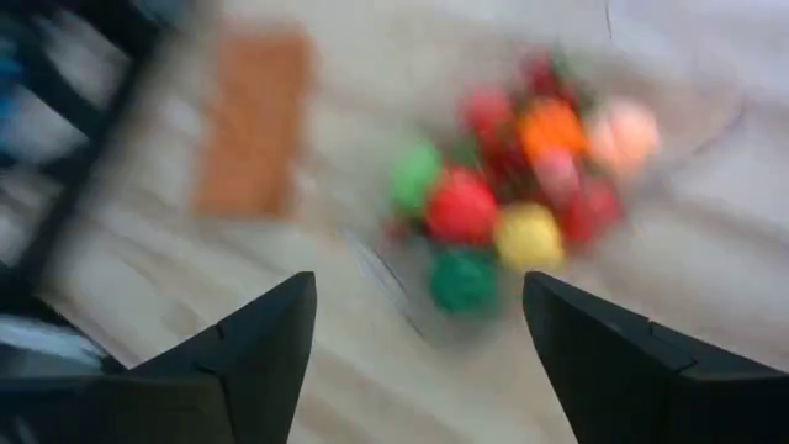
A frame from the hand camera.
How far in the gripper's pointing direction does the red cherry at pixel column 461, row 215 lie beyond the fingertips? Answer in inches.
7.7 in along the approach axis.
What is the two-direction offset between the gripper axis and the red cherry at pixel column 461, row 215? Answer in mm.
To line the gripper up with the red cherry at pixel column 461, row 215 in its own frame, it should move 41 mm right and 48 mm down.
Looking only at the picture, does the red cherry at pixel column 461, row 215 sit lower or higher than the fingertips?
The red cherry at pixel column 461, row 215 is higher in the picture.
